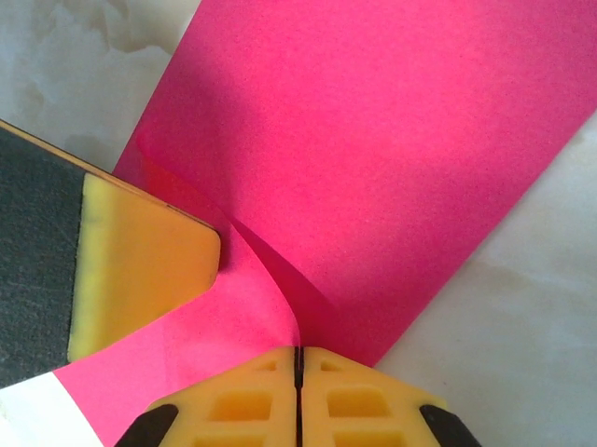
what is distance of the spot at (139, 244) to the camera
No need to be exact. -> 3 in
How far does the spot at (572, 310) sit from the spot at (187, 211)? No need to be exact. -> 4 in
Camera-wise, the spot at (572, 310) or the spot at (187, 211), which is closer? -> the spot at (572, 310)
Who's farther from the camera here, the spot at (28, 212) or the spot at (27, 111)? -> the spot at (27, 111)
